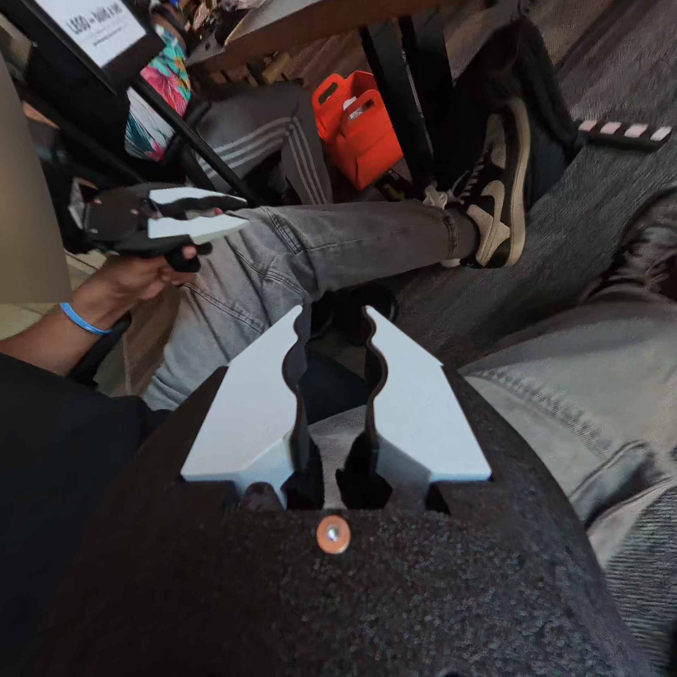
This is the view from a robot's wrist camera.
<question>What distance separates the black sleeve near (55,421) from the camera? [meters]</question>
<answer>0.227 meters</answer>
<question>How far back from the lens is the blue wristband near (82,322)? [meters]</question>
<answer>0.346 meters</answer>
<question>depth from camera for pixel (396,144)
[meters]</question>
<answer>1.245 meters</answer>
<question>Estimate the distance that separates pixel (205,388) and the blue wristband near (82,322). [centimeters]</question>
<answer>37.8 centimeters</answer>
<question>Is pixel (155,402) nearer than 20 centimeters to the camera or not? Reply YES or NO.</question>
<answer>NO</answer>
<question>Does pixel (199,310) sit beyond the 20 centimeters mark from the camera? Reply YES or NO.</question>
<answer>YES</answer>
